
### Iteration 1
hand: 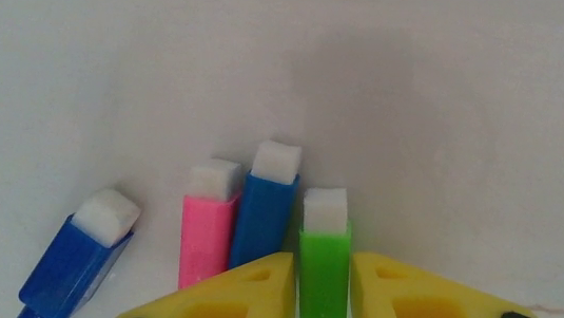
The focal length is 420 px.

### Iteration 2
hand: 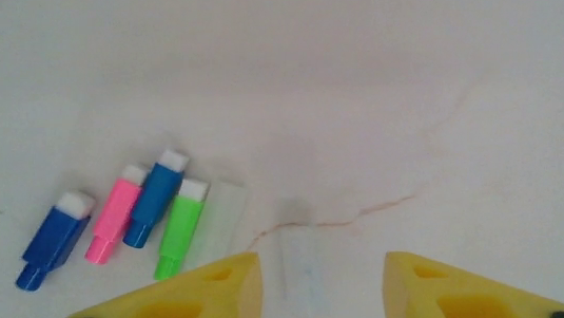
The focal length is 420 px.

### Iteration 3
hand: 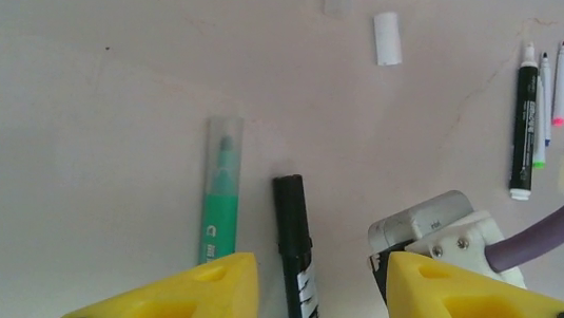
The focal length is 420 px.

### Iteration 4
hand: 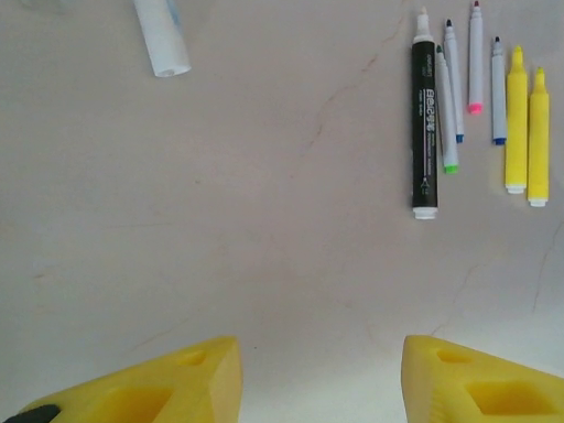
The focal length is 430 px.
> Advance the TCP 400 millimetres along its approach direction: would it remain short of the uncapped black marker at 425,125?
No
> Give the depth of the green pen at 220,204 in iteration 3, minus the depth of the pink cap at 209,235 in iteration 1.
96 millimetres
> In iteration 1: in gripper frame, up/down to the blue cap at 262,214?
Up by 16 millimetres
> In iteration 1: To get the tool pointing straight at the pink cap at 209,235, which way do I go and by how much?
Left by 24 millimetres, then up by 11 millimetres
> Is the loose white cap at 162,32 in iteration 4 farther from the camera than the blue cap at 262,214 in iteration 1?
Yes
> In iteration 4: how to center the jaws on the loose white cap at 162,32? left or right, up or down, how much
Left by 63 millimetres, then up by 57 millimetres
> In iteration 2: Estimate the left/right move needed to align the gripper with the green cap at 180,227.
Left by 57 millimetres
